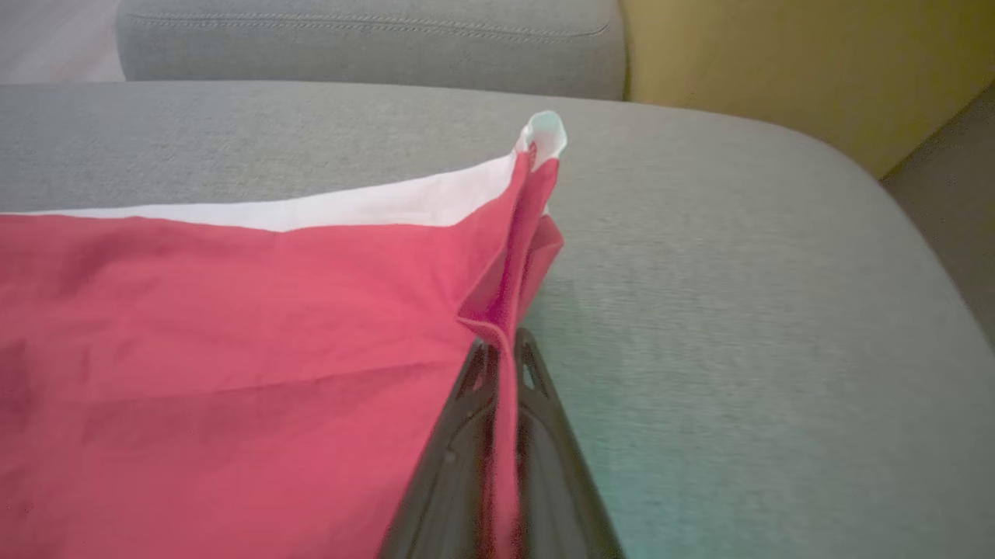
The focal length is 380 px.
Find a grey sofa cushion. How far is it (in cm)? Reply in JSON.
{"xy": [499, 45], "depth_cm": 36.9}
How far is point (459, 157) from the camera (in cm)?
20.7
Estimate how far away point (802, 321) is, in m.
0.173
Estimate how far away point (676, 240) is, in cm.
18.9
